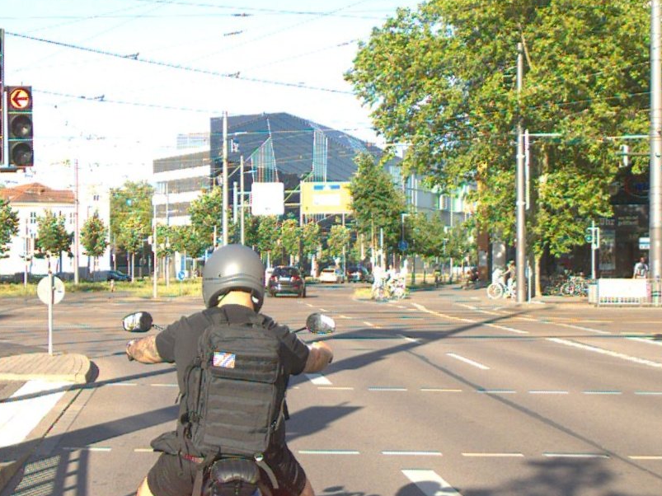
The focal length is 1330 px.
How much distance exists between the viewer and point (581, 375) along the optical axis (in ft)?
64.4

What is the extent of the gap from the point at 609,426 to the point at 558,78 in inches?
2025

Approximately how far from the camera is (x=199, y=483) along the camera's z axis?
5.21 m

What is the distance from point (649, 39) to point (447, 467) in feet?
175

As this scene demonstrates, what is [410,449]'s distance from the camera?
11288mm

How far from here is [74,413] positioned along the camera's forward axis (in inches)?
529

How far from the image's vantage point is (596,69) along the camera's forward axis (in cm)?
6214

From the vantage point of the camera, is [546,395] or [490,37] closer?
[546,395]

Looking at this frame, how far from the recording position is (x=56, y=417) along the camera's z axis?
1285 centimetres

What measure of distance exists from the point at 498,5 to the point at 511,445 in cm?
5222

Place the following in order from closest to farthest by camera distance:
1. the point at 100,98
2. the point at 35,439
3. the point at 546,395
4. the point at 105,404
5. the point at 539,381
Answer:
the point at 35,439 < the point at 105,404 < the point at 546,395 < the point at 539,381 < the point at 100,98

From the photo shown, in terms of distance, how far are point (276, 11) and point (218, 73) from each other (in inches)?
247

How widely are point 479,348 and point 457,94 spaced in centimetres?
3852

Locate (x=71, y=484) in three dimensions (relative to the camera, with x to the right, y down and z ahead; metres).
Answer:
(-1.82, 1.58, 9.22)

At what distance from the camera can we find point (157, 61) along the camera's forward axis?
31.6 meters

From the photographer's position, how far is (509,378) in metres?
19.0

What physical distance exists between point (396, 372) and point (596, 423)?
617cm

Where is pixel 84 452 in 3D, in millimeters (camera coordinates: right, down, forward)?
(-2013, 1591, 10727)

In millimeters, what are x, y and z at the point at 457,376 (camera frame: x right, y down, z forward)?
(1798, 1739, 19137)

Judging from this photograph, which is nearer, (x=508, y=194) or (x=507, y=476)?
(x=507, y=476)

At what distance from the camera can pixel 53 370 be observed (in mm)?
17189

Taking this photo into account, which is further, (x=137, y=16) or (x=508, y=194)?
(x=508, y=194)

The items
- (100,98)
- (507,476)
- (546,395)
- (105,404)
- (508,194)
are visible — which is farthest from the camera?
(508,194)
